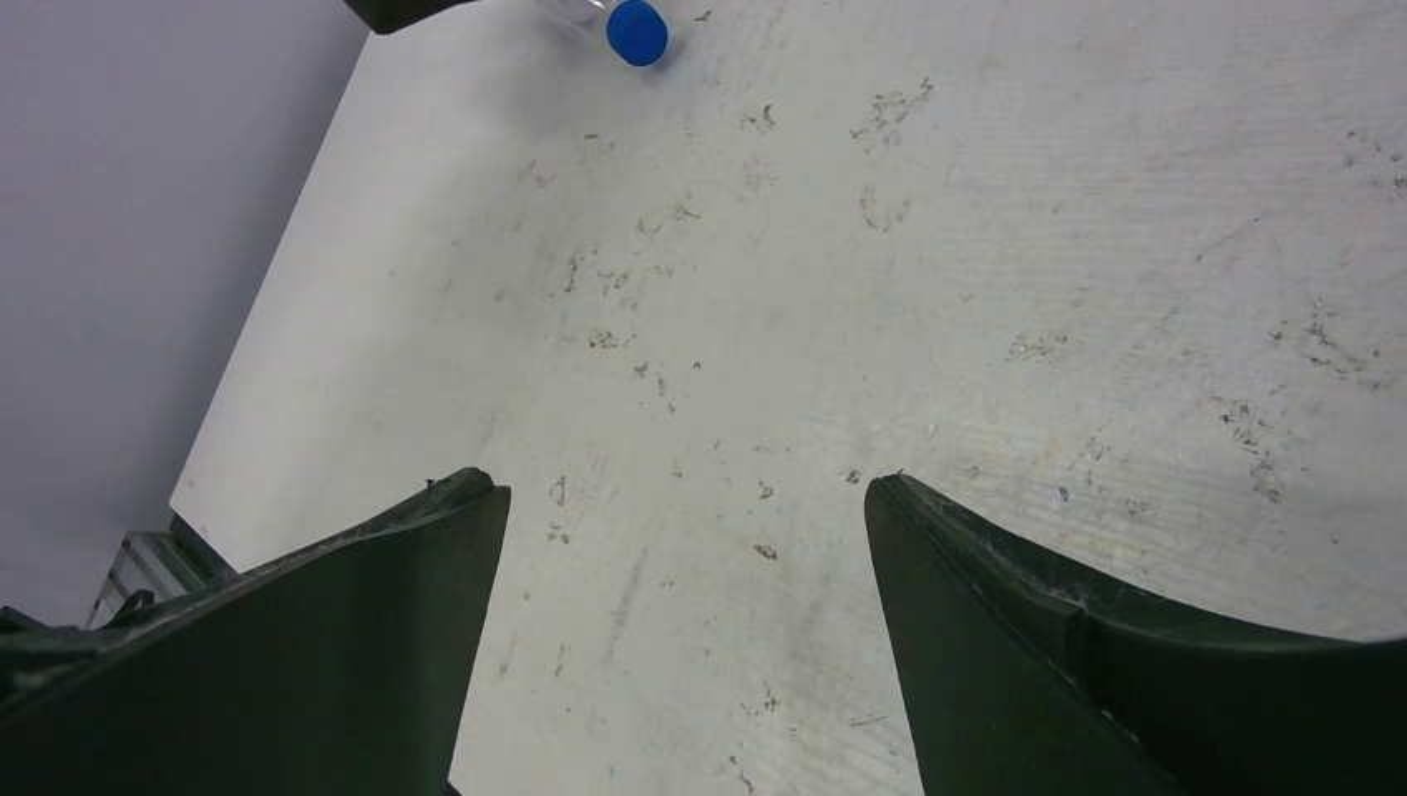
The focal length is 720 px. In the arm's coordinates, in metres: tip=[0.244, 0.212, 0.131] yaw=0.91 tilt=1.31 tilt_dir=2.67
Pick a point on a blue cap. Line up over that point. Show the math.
Blue cap: pixel (637, 33)
Spot straight below the gripper: (906, 563)
Error right in the image ~ -0.105 m
Error up in the image ~ 0.285 m
Image right, in the arm's axes = (cos(yaw), sin(yaw)) = (cos(0.91), sin(0.91)) = (0.614, 0.790)
Image up, in the arm's axes = (-sin(yaw), cos(yaw)) = (-0.790, 0.614)
Move = error right * image right + error up * image up = -0.105 * (0.614, 0.790) + 0.285 * (-0.790, 0.614) = (-0.290, 0.092) m
Goal = tip + move = (0.244, 0.212) + (-0.290, 0.092) = (-0.046, 0.304) m
Distance to move = sqrt((-0.290)**2 + 0.092**2) = 0.304 m
Lined up before moving (within 0.02 m)? 0.304 >= 0.02, so no
